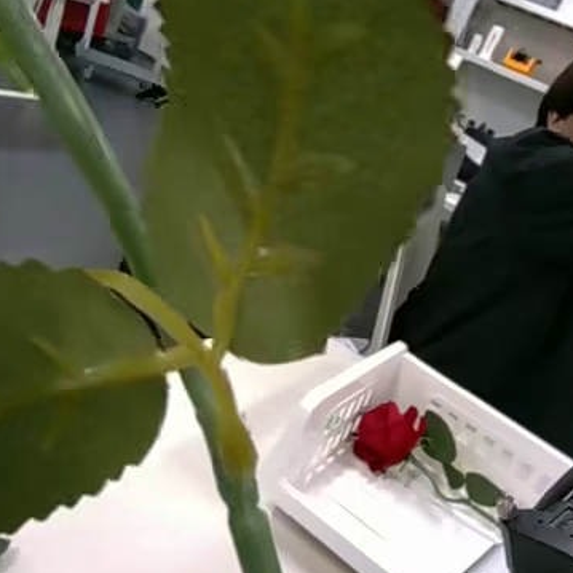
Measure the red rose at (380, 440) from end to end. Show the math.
Real size: about 8.9 cm
Edge pixels: (362, 459), (414, 407)
Size in pixels = sqrt((414 - 362)^2 + (459 - 407)^2) = 74 px
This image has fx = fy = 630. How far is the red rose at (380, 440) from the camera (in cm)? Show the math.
Distance from the camera = focal length * real size / size in pixels = 630 * 8.9 / 74 = 75.8 cm
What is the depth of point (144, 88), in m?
5.549
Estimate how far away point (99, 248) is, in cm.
279.7
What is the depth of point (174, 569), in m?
0.516
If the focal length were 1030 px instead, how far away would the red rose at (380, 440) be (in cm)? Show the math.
Distance from the camera = focal length * real size / size in pixels = 1030 * 8.9 / 74 = 123.9 cm
